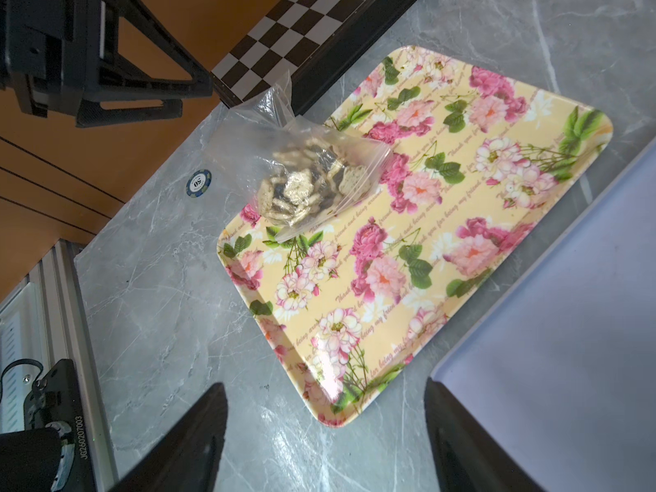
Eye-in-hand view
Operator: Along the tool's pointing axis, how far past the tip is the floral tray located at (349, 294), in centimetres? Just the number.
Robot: 13
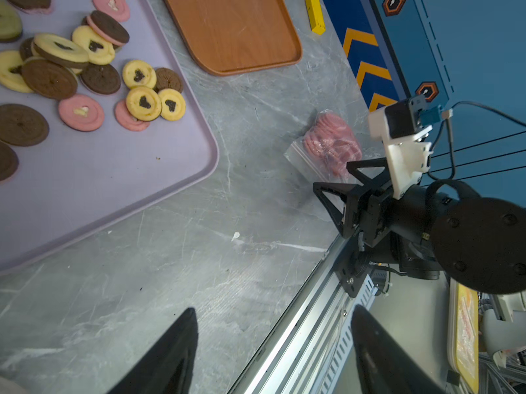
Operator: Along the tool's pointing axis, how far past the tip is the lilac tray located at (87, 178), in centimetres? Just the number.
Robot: 12
